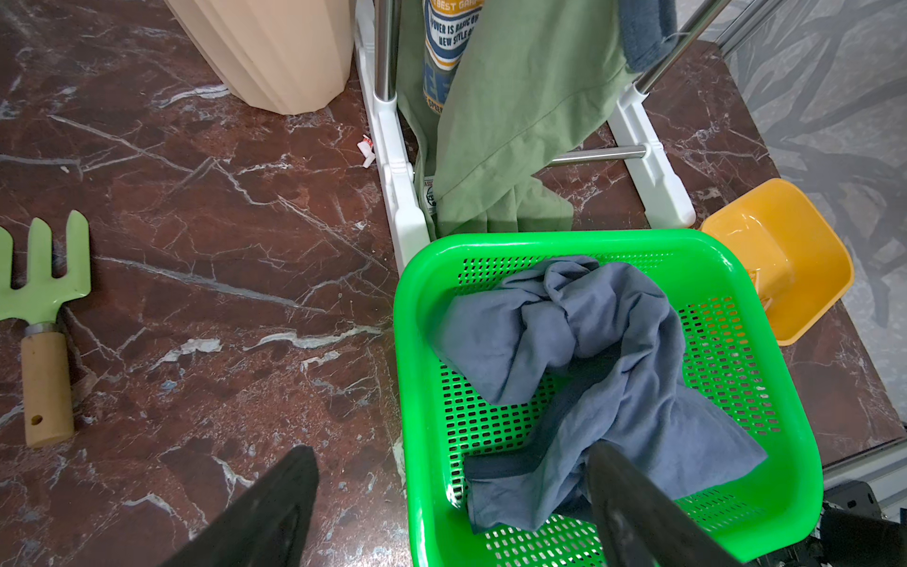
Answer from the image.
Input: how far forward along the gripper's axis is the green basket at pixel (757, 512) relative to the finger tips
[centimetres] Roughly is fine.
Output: 10
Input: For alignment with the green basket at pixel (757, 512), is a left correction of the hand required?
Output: No
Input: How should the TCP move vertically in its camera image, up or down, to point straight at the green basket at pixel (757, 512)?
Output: down
